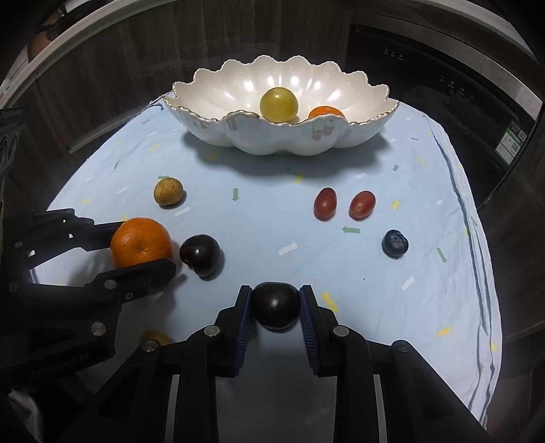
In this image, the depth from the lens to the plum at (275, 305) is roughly 10.6 centimeters.
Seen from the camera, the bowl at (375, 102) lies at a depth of 21.1 centimeters.
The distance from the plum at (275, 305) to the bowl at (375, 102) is 26.9 centimeters.
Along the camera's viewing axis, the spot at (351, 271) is 14.2 centimeters out.
